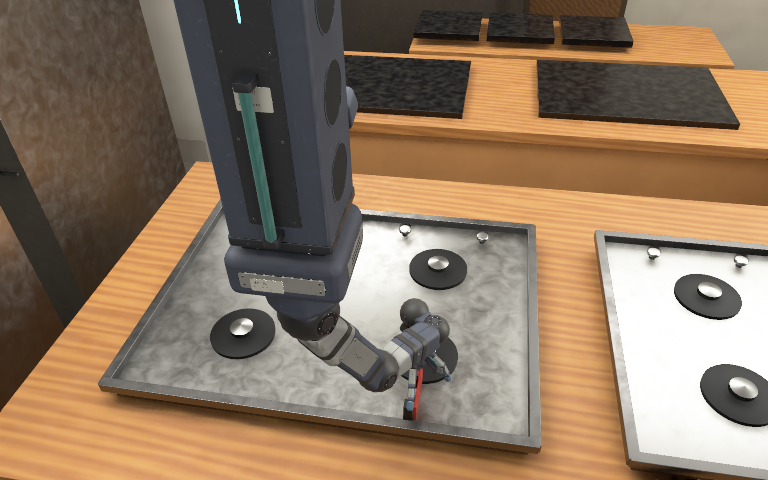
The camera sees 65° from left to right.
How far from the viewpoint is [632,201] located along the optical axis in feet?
8.04

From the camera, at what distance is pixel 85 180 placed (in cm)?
259.7

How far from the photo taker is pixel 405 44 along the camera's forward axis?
4933 millimetres

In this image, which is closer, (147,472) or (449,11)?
(147,472)

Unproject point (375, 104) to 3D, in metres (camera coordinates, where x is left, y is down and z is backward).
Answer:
(0.047, -0.746, -3.314)

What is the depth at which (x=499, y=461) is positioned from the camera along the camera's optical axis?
1.58m

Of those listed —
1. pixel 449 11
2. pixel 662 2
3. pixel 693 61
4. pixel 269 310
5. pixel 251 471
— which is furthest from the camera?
pixel 662 2

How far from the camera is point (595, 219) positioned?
2.37m

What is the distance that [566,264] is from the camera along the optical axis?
2165 millimetres

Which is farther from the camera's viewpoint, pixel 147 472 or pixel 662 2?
pixel 662 2

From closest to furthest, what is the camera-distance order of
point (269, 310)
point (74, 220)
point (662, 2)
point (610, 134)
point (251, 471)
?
1. point (251, 471)
2. point (269, 310)
3. point (74, 220)
4. point (610, 134)
5. point (662, 2)

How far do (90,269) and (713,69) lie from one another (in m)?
3.63

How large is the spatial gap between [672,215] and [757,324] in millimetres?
628

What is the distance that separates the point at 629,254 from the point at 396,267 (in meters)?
0.82

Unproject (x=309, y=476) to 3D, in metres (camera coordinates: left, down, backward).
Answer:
(0.193, 0.612, -1.556)

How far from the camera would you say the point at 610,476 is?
153.7cm

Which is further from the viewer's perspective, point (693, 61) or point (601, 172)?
point (693, 61)

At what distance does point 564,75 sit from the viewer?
11.637ft

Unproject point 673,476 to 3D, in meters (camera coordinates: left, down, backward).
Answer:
(-0.738, 0.603, -1.533)

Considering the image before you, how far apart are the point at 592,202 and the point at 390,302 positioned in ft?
3.36

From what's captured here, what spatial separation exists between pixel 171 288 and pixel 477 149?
1.87 meters

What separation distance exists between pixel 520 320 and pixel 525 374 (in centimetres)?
21.2

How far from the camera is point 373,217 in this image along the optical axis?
2.30m
